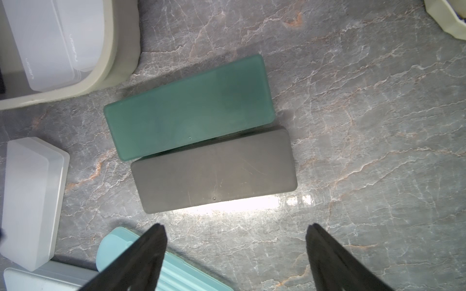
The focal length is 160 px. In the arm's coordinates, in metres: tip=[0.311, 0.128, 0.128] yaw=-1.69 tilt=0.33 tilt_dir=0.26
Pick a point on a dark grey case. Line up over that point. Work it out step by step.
Dark grey case: at (245, 167)
Spot straight below the gripper: (244, 178)
Offset right in the image ≈ 0.001 m
Offset up in the image ≈ 0.012 m
Image right, in the arm's axes = (cos(yaw), sin(yaw)) = (cos(-1.69), sin(-1.69)) = (-0.119, -0.993)
Image up, in the arm's axes = (-sin(yaw), cos(yaw)) = (0.993, -0.119)
Move = offset right × image right + offset up × image up = 0.001 × (-0.119, -0.993) + 0.012 × (0.993, -0.119) = (0.012, -0.002) m
Goal = tip + move = (0.311, 0.128) + (0.012, -0.002) = (0.323, 0.126) m
Length of the move = √(0.012² + (-0.002)²) = 0.012 m
Lined up already (within 0.02 m)? 0.012 < 0.02, so yes
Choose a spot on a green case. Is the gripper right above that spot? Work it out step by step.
Green case: at (217, 103)
Spot straight below the gripper: (244, 178)
Offset right in the image ≈ -0.029 m
Offset up in the image ≈ 0.076 m
Image right, in the arm's axes = (cos(yaw), sin(yaw)) = (cos(-1.69), sin(-1.69)) = (-0.119, -0.993)
Image up, in the arm's axes = (-sin(yaw), cos(yaw)) = (0.993, -0.119)
Move = offset right × image right + offset up × image up = -0.029 × (-0.119, -0.993) + 0.076 × (0.993, -0.119) = (0.079, 0.020) m
Goal = tip + move = (0.311, 0.128) + (0.079, 0.020) = (0.390, 0.148) m
Length of the move = √(0.079² + 0.020²) = 0.081 m
Lined up (within 0.02 m)? 0.081 ≥ 0.02, so no
